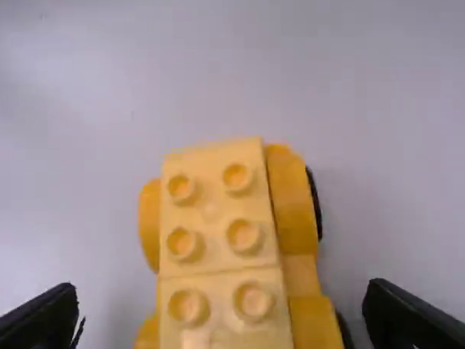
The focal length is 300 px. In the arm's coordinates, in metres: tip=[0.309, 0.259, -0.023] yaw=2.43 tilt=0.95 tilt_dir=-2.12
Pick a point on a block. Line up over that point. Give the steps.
Block: at (216, 219)
Where the gripper would land: (222, 298)
Error right in the image ≈ 0.003 m
Error up in the image ≈ 0.017 m
Image right, in the arm's axes = (cos(yaw), sin(yaw)) = (cos(2.43), sin(2.43)) = (-0.757, 0.653)
Image up, in the arm's axes = (-sin(yaw), cos(yaw)) = (-0.653, -0.757)
Move = error right × image right + error up × image up = 0.003 × (-0.757, 0.653) + 0.017 × (-0.653, -0.757) = (-0.013, -0.011) m
Goal = tip + move = (0.309, 0.259) + (-0.013, -0.011) = (0.296, 0.248) m
Length of the move = √((-0.013)² + (-0.011)²) = 0.017 m
Lined up before moving (within 0.02 m)? 0.017 < 0.02, so yes
